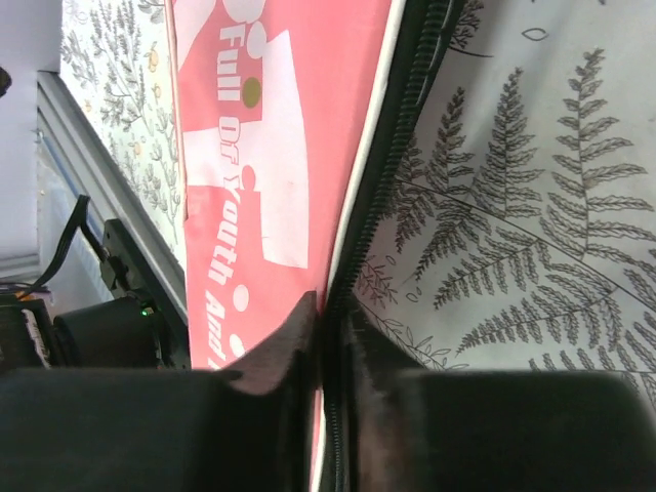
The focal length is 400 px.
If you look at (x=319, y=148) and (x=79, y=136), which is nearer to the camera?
(x=319, y=148)

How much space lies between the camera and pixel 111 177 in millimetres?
338

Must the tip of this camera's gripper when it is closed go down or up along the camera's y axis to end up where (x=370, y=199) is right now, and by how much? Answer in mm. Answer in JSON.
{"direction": "up", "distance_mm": 34}

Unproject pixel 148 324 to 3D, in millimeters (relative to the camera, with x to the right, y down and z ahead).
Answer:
(-135, 54, 292)

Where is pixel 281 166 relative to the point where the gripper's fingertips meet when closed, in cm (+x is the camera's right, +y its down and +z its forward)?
(-1.8, -5.1, 0.4)

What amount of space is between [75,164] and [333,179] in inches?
14.60

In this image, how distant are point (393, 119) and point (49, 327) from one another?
26.4 cm

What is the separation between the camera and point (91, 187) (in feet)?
1.22

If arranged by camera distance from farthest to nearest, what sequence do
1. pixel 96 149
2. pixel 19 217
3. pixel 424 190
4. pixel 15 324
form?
1. pixel 19 217
2. pixel 96 149
3. pixel 15 324
4. pixel 424 190

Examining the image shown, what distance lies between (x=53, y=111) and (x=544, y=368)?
486 millimetres

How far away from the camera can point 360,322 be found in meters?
0.11

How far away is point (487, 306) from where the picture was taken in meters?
0.14

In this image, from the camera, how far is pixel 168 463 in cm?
2.9

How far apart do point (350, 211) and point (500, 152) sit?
52 mm

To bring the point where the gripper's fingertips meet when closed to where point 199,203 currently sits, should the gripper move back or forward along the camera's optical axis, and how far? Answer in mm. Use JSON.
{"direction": "forward", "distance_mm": 51}

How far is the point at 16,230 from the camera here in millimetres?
535

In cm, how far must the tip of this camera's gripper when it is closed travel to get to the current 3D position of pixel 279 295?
2.5

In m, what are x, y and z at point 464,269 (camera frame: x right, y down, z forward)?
(0.046, 0.007, 0.140)

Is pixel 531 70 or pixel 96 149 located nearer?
pixel 531 70

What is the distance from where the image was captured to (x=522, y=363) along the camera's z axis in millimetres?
133

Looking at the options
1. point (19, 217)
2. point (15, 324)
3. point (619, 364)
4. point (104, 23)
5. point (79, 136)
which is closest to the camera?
point (619, 364)

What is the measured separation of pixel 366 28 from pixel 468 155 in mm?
51

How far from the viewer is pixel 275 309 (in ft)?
0.55

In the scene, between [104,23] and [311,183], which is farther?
[104,23]

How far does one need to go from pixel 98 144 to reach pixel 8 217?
28.3cm

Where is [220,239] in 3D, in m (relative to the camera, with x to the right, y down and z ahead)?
(-0.053, -0.005, 0.190)

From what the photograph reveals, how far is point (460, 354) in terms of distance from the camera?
14.8 cm
